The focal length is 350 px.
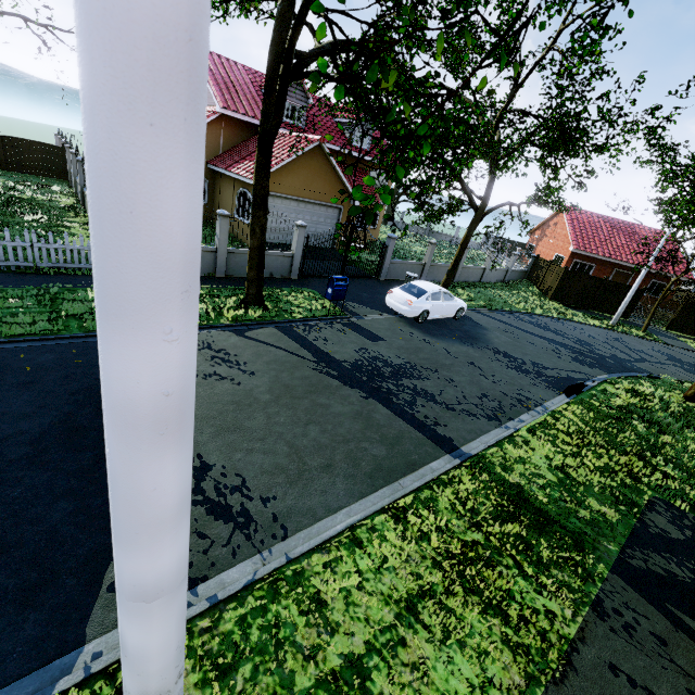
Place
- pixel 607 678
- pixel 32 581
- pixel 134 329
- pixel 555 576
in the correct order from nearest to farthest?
pixel 134 329 < pixel 32 581 < pixel 607 678 < pixel 555 576

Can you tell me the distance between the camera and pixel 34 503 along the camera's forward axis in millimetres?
4605

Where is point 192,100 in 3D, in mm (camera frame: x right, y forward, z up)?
(-303, 681, 484)

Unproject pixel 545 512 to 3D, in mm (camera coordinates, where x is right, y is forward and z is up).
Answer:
(3725, 6531, -3092)

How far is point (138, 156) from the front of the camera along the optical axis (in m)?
0.66

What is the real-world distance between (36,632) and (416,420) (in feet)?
22.7

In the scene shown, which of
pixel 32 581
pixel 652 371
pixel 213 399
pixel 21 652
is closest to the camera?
pixel 21 652

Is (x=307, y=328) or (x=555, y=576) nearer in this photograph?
(x=555, y=576)

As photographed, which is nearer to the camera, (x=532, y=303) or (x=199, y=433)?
(x=199, y=433)

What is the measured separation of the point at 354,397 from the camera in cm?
861

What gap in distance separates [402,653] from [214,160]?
23551 mm

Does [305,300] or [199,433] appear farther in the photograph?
[305,300]

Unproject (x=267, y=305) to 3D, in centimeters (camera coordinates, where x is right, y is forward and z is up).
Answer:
(-285, 1239, 149)

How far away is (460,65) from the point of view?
14531 mm

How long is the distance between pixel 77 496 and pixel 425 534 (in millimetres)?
5075

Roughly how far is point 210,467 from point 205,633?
2.38m

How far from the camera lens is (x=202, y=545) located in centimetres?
464

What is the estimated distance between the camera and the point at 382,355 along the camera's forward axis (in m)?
11.2

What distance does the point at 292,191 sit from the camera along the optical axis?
61.2 ft

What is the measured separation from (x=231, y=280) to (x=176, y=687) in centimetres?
1336

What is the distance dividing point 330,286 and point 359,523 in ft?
29.3

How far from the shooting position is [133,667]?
1468mm

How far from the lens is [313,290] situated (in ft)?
49.8
